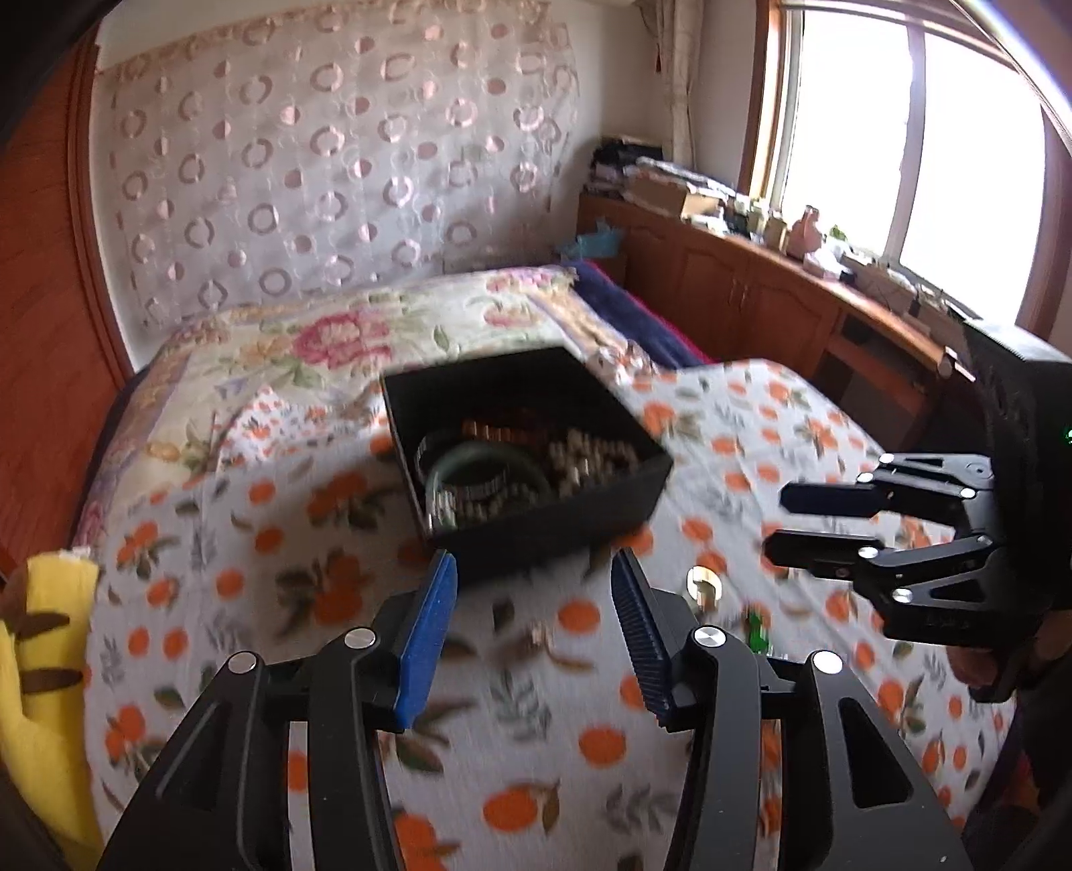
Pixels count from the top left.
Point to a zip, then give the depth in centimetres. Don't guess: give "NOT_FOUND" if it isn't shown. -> NOT_FOUND
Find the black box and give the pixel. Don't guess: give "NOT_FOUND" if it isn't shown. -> column 570, row 530
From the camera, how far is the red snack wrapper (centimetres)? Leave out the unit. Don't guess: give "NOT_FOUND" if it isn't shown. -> NOT_FOUND
